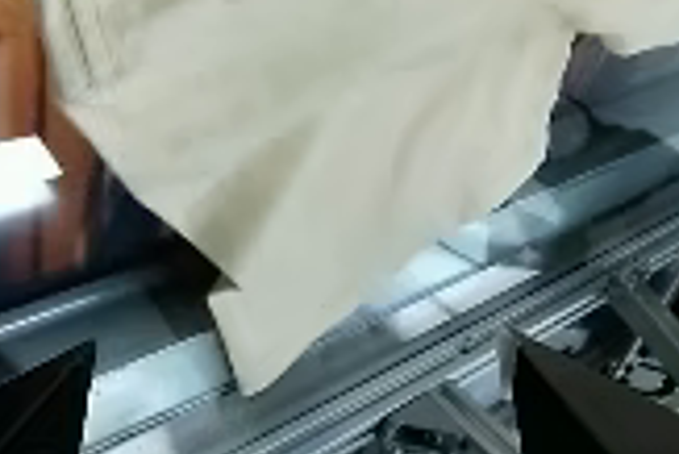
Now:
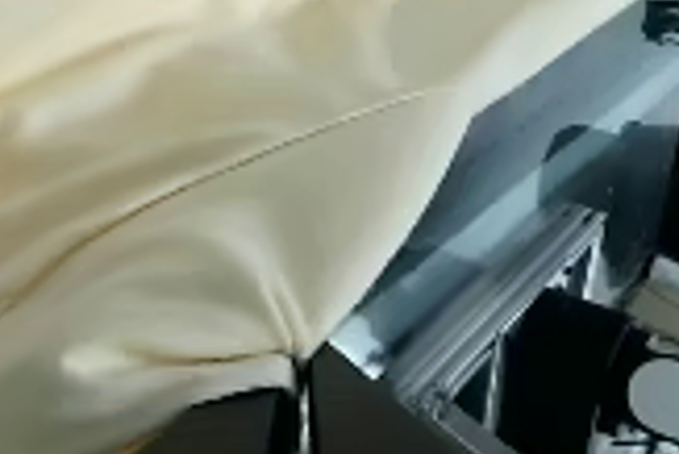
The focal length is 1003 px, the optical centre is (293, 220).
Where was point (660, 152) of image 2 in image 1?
out of view
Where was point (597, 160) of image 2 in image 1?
out of view
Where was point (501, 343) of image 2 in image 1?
out of view
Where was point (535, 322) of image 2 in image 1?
out of view
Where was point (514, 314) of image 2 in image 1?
out of view
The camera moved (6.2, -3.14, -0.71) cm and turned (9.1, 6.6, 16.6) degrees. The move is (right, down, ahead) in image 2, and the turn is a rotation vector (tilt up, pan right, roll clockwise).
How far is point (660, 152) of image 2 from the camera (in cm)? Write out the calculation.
Match in image 1: out of view, so can't triangulate
Depth by eye ~ 105.8 cm
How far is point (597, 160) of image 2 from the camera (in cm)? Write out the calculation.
Match in image 1: out of view, so can't triangulate
Depth by eye ~ 86.3 cm
